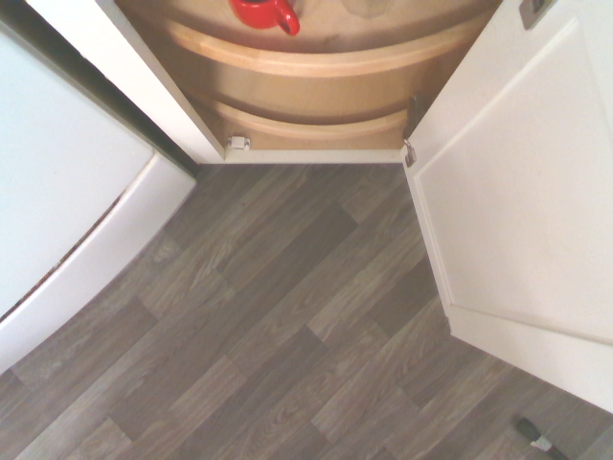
What's the depth of point (452, 380) in this frame (inches)? Round it.
42 inches.

Distance from camera: which is greater, point (301, 343) or point (52, 290)?
Point (301, 343).

Compute the depth of point (394, 195) in camera coordinates. Give it in inches. Round it.
43 inches.

What depth does the camera see point (132, 344) at (inches)? Round it.
43 inches.

